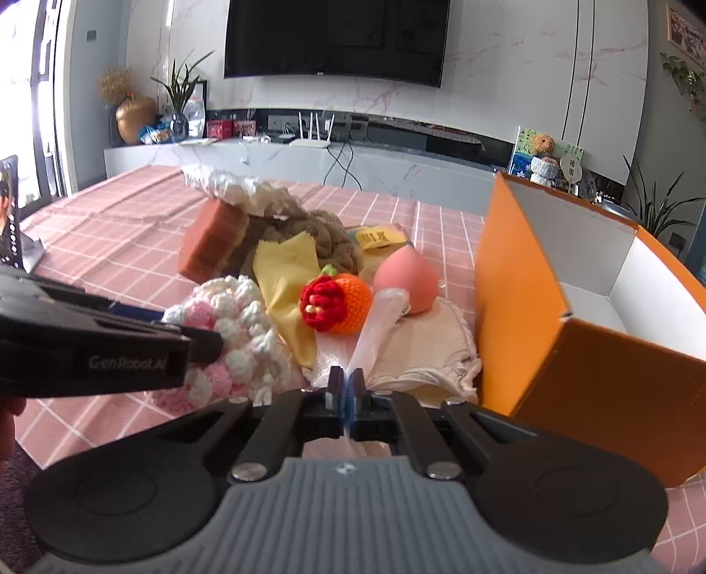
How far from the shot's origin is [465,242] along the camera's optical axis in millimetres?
427

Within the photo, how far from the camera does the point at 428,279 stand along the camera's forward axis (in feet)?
0.82

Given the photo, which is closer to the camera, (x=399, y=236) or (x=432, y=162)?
(x=399, y=236)

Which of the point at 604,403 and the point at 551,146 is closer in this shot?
the point at 604,403

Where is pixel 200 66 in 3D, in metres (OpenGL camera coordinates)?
(-0.920, 1.431, -1.540)

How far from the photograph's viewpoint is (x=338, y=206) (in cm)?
49.3

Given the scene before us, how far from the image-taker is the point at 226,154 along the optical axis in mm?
1567

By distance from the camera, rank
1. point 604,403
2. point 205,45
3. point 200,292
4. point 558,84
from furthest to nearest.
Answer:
point 205,45 > point 558,84 > point 200,292 > point 604,403

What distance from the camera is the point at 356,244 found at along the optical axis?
0.33 m

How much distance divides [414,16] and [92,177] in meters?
2.42

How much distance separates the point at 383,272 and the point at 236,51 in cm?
186.0

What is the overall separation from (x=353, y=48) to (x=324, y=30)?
0.19m

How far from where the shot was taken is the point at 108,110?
159.8cm

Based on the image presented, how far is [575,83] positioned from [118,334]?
6.296 feet

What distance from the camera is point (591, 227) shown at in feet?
1.03

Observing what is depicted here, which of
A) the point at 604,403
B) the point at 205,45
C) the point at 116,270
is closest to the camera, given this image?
the point at 604,403

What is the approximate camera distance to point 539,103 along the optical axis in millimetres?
1238

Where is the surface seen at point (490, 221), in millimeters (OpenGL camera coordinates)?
(151, 80, -322)

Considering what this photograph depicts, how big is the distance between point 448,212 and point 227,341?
0.45 m

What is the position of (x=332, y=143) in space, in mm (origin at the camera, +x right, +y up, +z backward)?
(-83, 767, -1537)

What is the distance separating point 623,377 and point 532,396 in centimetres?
4.5

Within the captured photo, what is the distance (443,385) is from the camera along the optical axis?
18.7 cm
